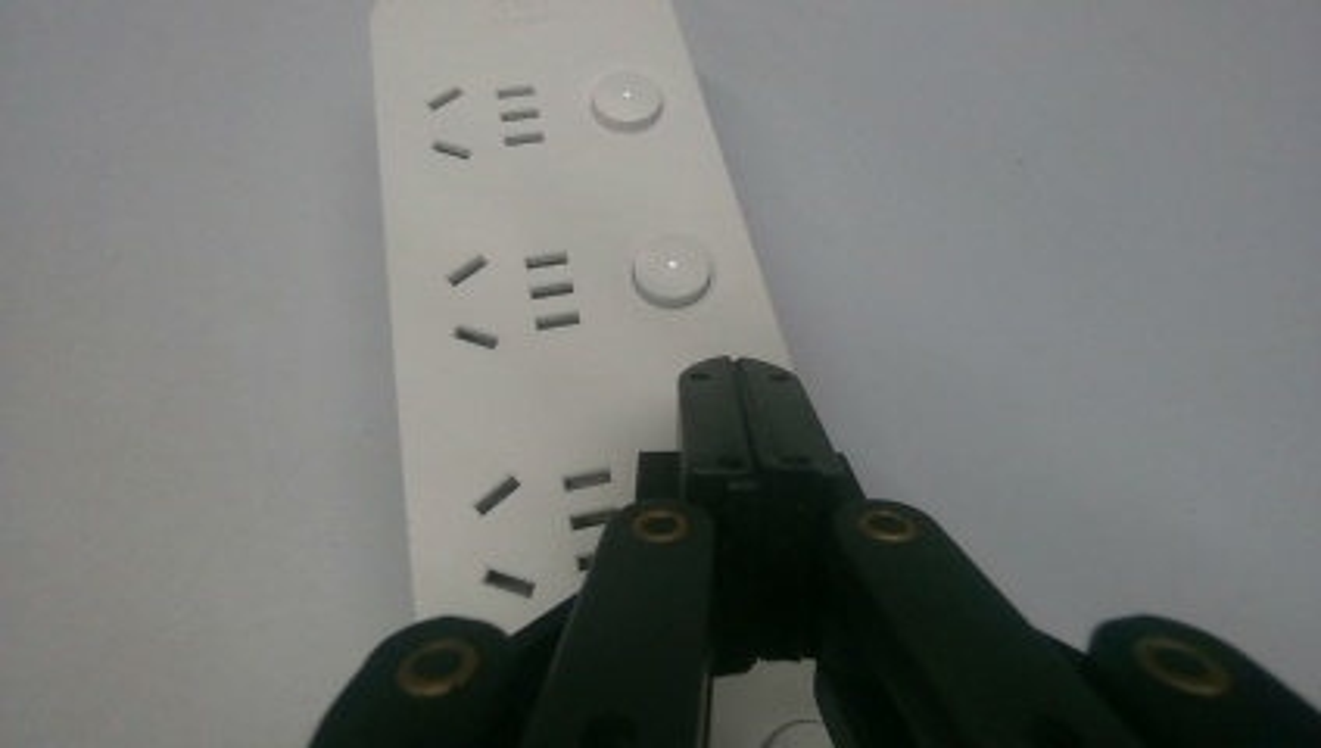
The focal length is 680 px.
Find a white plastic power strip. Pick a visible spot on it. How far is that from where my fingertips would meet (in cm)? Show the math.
Where the fingertips would meet: at (713, 413), depth ≈ 11.2 cm
White plastic power strip: at (574, 275), depth ≈ 12.1 cm
Ahead = object depth − fingertip depth = 12.1 − 11.2 = 0.9 cm
Right of the fingertips ≈ -2.4 cm
Down from the fingertips ≈ -2.4 cm
Straight-line distance = √(ahead² + right² + down²) = √(0.9² + (-2.4)² + (-2.4)²) = 3.5 cm
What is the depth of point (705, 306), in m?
0.120
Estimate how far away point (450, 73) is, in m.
0.139
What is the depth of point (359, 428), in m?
0.139
